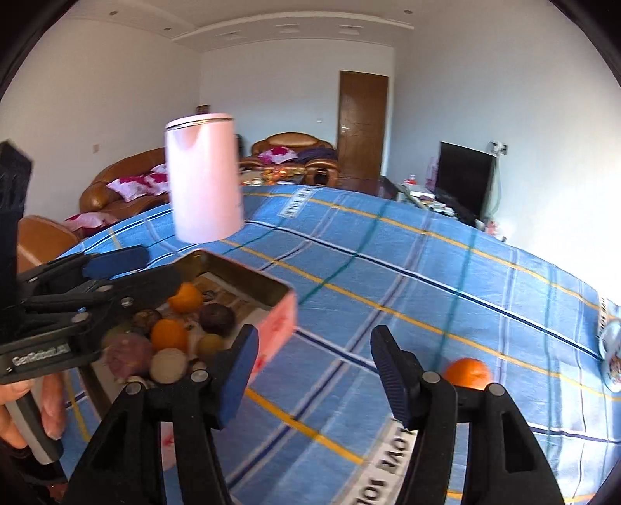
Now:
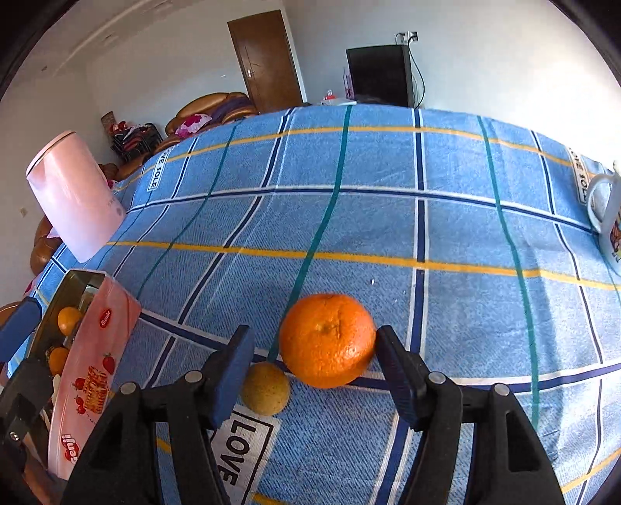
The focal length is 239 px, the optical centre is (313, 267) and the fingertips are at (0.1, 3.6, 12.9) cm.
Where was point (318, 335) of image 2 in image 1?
[475, 377]
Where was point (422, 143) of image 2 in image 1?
[514, 277]
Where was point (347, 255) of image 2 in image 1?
[467, 340]
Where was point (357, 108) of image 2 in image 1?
[479, 234]
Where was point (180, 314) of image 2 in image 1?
[348, 344]
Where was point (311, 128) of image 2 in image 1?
[448, 238]
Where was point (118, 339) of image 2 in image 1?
[276, 344]
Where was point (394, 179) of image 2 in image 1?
[494, 298]
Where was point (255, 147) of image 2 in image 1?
[403, 233]
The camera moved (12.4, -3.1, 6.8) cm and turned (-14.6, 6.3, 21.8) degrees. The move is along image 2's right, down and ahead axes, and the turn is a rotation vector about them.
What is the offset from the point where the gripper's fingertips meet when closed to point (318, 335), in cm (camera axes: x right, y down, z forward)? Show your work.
Match in image 1: (475, 377)
Lens distortion: too large to triangulate
Estimated depth: about 9.7 cm
Right of the camera = (x - centre x) * depth / focal length = (318 - 313) * 9.7 / 239 = 0.2 cm
Down from the camera = (y - centre y) * depth / focal length = (335 - 267) * 9.7 / 239 = 2.8 cm
Offset = (right, down, depth) - fingertips = (0.2, 2.8, 9.7) - (0.1, 3.6, 12.9) = (0.1, -0.8, -3.2) cm
Between the fingers? maybe
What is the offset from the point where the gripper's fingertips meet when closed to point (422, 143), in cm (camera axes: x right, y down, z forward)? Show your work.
Match in image 1: (514, 277)
Lens distortion: too large to triangulate
Estimated depth: about 19.6 cm
Right of the camera: about 10.8 cm
Down from the camera: about -12.3 cm
Offset = (right, down, depth) - fingertips = (10.8, -12.3, 19.6) - (0.1, 3.6, 12.9) = (10.7, -15.9, 6.7) cm
Between the fingers? no
